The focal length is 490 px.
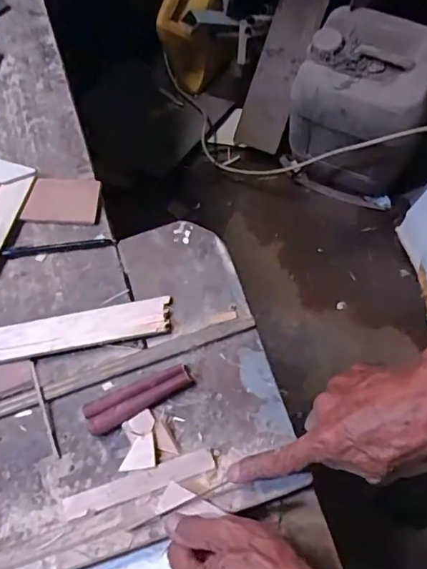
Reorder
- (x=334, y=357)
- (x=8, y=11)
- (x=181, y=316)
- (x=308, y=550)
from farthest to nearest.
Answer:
(x=334, y=357) → (x=8, y=11) → (x=181, y=316) → (x=308, y=550)

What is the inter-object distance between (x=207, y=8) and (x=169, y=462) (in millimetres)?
1132

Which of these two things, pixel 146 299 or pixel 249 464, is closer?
pixel 249 464

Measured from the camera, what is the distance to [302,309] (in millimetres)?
1230

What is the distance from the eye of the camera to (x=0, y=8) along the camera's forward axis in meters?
0.649

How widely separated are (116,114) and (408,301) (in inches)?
36.50

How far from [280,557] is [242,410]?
0.448ft

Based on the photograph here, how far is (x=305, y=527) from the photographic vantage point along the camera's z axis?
43.3 centimetres

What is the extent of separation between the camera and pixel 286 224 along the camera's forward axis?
50.92 inches

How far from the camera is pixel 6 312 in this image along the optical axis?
519mm

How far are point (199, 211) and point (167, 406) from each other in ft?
3.149

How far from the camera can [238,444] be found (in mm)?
443

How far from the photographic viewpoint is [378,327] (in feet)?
3.931

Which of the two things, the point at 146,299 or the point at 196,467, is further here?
the point at 146,299

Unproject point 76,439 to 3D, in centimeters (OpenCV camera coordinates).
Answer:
(-12.7, 14.3, 46.3)

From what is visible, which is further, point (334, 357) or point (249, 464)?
point (334, 357)

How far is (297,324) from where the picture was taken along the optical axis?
3.990 feet

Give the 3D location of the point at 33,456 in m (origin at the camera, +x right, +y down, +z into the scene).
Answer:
(-0.165, 0.158, 0.462)

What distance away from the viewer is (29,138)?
586 millimetres

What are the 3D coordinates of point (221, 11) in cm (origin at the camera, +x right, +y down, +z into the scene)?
(1.9, -66.7, 119.0)

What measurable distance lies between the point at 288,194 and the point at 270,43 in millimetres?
380

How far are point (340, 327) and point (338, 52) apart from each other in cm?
62.1

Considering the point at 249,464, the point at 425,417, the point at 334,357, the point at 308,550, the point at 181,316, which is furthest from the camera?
the point at 334,357
